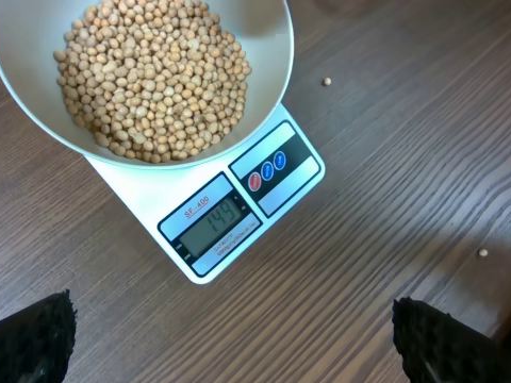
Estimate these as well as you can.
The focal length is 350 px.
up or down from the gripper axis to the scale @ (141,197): Down.
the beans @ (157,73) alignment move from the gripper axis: Left: 5.8cm / up: 4.1cm.
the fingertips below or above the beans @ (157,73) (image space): Below.
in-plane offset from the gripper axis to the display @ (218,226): Left: 1.9cm / down: 7.3cm.
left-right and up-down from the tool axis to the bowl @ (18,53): Left: 12.4cm / up: 5.8cm.
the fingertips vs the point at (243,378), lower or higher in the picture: Higher.
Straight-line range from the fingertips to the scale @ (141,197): 18.1cm.
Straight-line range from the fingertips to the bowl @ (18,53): 19.2cm.
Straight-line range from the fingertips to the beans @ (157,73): 18.9cm.
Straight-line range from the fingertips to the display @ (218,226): 18.0cm.
